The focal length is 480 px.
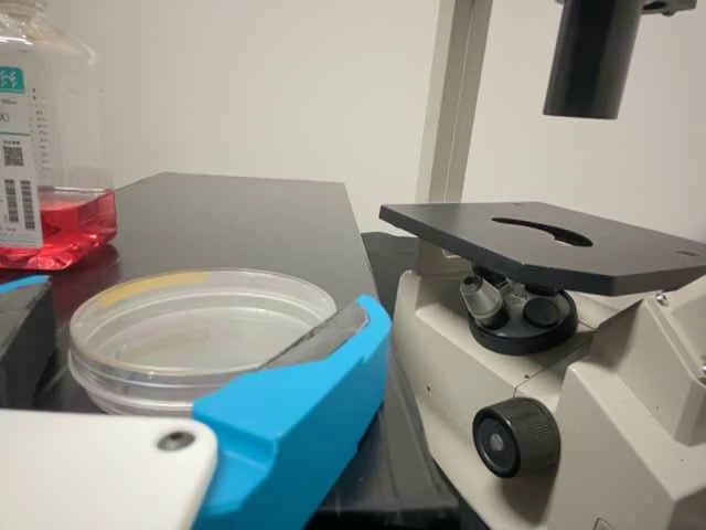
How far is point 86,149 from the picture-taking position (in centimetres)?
27.3

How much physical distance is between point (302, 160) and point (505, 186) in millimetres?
431

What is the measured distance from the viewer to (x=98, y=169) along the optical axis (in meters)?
0.282

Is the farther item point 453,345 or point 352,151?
point 352,151

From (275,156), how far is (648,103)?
0.750 metres

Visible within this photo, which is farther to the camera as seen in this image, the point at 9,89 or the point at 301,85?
the point at 301,85

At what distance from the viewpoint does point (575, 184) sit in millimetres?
1009

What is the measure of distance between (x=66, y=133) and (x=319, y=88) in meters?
0.769

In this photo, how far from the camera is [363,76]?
961mm

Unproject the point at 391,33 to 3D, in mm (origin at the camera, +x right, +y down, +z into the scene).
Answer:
(72, -445, 937)

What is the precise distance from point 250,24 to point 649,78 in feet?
2.532

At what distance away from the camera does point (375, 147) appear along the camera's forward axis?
100.5cm

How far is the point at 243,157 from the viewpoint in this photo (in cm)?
101.4

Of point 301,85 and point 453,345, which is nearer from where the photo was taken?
point 453,345

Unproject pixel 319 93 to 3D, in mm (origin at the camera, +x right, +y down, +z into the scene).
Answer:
(-69, -343, 969)

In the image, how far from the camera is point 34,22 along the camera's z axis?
23.0 centimetres

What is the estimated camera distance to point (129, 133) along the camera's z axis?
3.270ft
